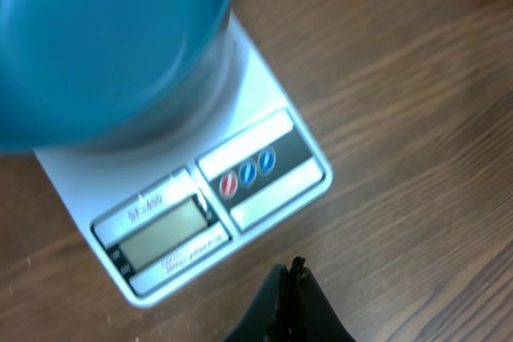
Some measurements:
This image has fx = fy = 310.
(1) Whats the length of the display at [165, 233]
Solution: around 5.2 centimetres
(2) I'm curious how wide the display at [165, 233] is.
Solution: around 2.0 centimetres
